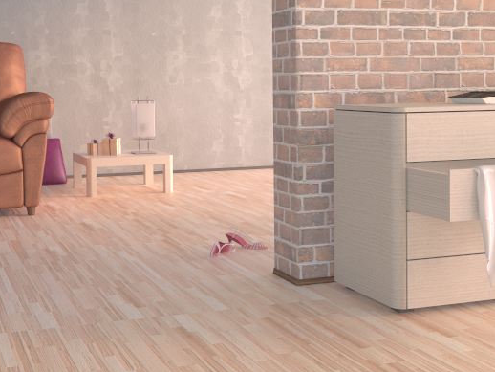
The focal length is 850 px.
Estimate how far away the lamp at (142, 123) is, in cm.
553.2
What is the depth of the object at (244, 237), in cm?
355.8
